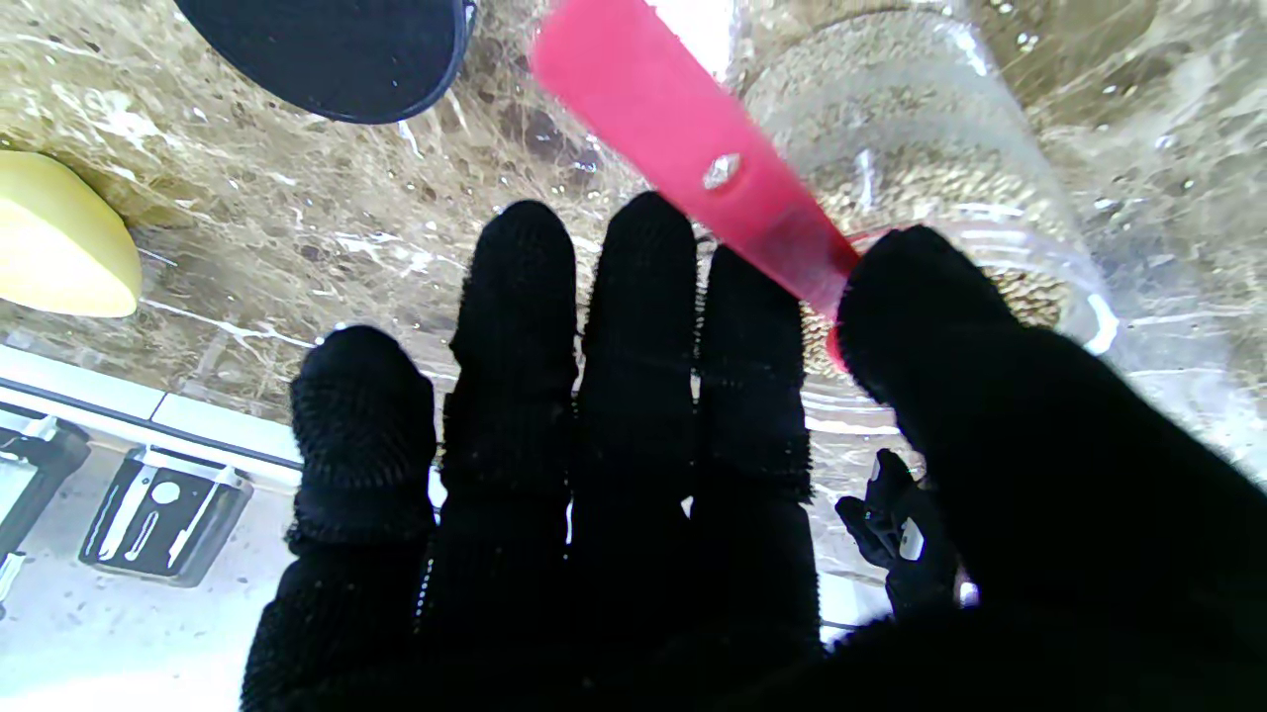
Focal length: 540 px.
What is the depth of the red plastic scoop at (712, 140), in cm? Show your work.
Actual size: about 1.6 cm
Edge pixels: (663, 195), (743, 107)
Size in the image = sqrt((743 - 663)^2 + (195 - 107)^2) = 119 px
Depth = focal length * actual size / size in the image = 540 * 1.6 / 119 = 7.3 cm
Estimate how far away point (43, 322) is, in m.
0.369
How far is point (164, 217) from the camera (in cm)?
25.3
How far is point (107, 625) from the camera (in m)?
0.432
